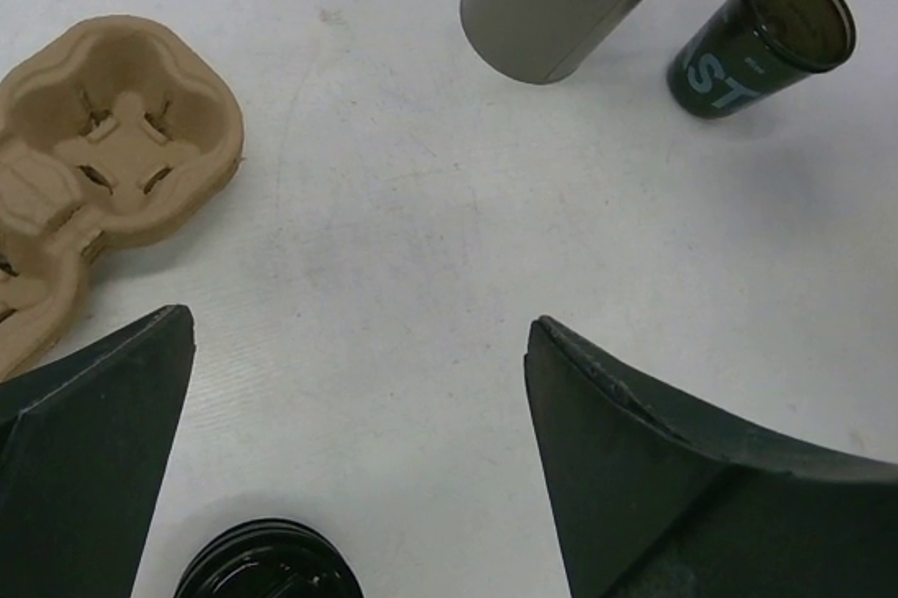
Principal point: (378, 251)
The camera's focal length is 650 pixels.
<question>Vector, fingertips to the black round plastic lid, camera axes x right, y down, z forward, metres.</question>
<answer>(-0.044, 0.133, 0.144)</answer>
